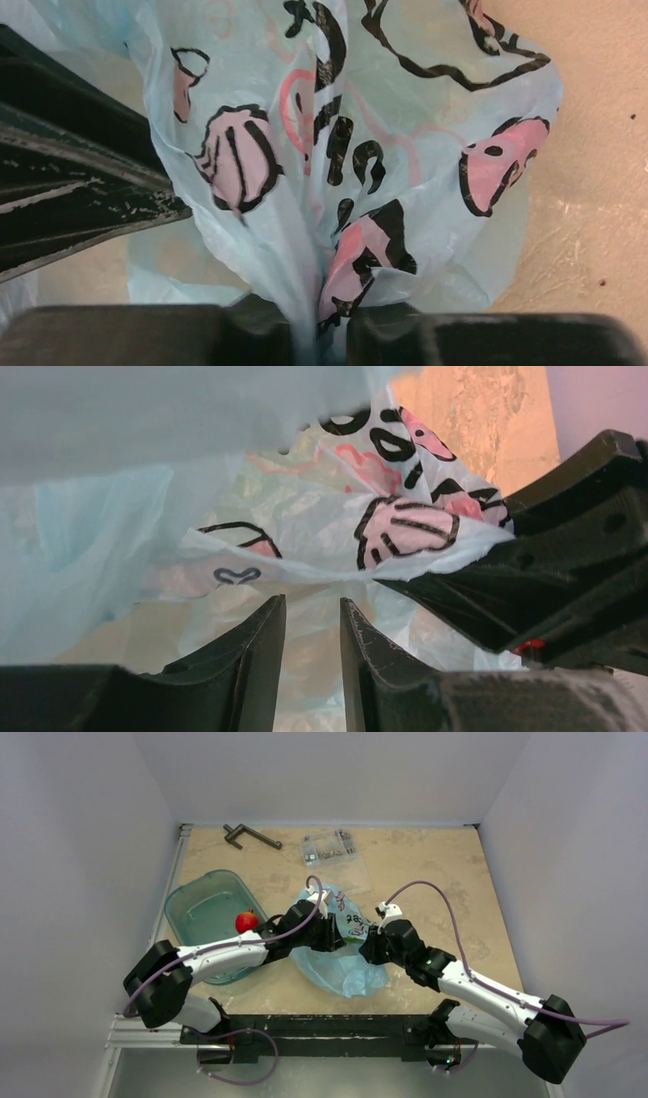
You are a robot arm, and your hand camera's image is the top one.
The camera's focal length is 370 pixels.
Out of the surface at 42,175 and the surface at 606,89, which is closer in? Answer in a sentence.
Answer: Between the surface at 42,175 and the surface at 606,89, the one more in the foreground is the surface at 42,175.
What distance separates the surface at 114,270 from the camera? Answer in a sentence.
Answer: The depth of the surface at 114,270 is 12.0 in.
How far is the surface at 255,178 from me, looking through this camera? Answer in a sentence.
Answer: The estimated depth of the surface at 255,178 from the camera is 3.9 in.
